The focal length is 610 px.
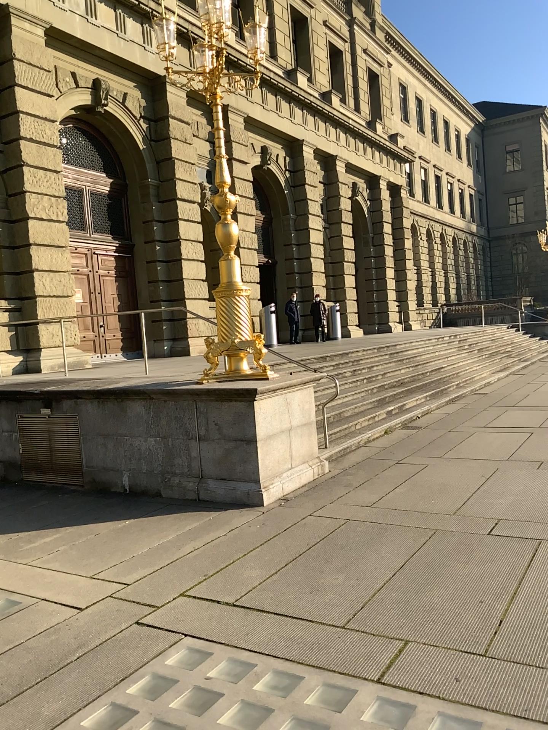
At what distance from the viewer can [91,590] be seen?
392cm

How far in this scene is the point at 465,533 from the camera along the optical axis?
4.38 meters

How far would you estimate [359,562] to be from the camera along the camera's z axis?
13.3ft

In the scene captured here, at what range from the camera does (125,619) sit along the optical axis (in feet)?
11.5

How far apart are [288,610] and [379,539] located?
120 centimetres

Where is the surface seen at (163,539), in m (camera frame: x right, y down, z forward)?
(-0.88, 1.46, 4.86)

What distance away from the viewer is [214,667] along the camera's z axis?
9.65 feet

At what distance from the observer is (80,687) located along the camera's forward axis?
9.35ft

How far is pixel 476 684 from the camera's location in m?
2.62

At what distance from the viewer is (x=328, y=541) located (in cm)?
447

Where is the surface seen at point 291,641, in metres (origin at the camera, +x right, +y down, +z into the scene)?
(0.09, 1.46, 3.10)

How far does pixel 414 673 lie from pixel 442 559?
52.1 inches

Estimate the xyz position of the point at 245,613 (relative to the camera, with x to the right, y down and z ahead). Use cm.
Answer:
(-16, 146, 346)

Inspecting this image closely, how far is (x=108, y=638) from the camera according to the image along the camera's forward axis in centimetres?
330
